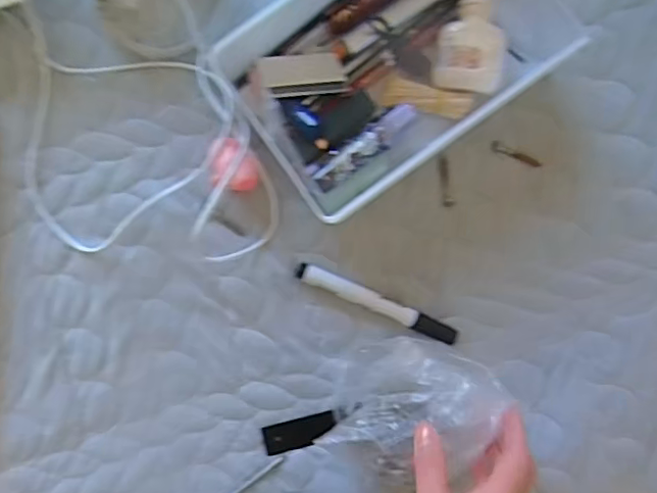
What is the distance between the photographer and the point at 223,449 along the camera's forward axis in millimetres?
453

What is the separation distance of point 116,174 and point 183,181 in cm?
5.7

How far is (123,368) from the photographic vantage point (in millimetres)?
451

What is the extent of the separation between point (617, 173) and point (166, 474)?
17.01 inches

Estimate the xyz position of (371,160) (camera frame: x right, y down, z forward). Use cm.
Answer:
(3.2, -6.3, 43.7)

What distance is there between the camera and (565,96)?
46.6 cm

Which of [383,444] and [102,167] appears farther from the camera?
[102,167]

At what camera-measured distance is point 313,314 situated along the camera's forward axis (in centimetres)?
45.7

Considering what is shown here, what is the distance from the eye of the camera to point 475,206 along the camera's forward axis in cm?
46.7

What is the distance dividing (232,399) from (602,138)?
360mm

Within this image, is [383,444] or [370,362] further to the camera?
[370,362]

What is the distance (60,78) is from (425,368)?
353 mm

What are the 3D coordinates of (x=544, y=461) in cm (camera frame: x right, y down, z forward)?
(17.2, 17.2, 45.7)

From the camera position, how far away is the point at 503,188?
0.468 metres

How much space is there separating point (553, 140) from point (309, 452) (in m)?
0.313

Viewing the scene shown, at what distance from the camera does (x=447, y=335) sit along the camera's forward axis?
45.2cm

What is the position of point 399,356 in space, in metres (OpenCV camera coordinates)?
(0.053, 0.082, 0.431)

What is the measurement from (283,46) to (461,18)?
0.451 ft

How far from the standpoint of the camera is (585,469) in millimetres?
456

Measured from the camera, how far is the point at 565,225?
0.472 m
